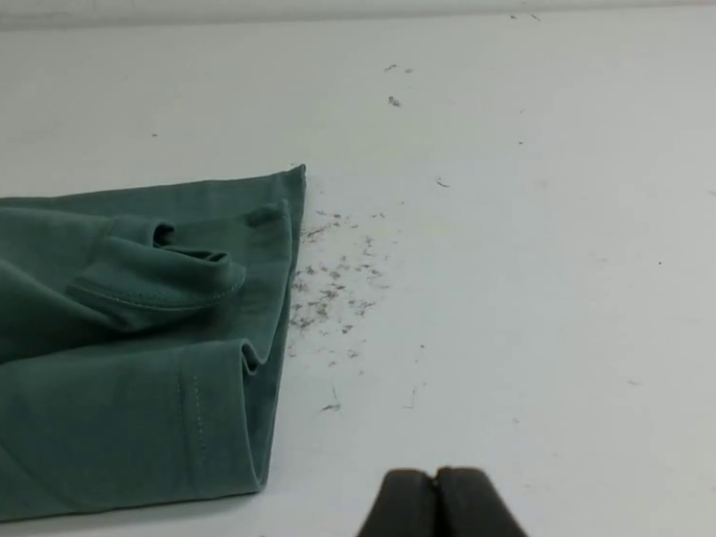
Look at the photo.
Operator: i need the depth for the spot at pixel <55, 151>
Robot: About 60.4 centimeters.
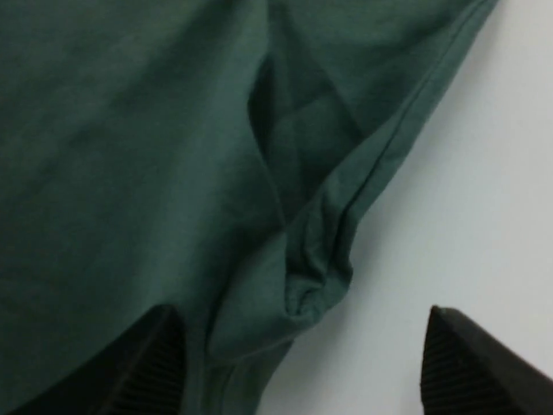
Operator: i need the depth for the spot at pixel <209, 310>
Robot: About 15.3 centimeters.
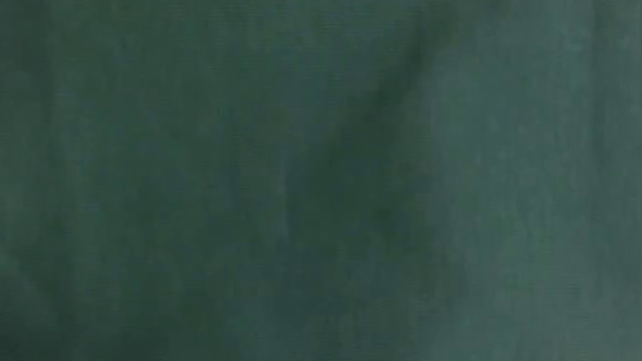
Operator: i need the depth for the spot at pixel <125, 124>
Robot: About 21.2 centimeters.
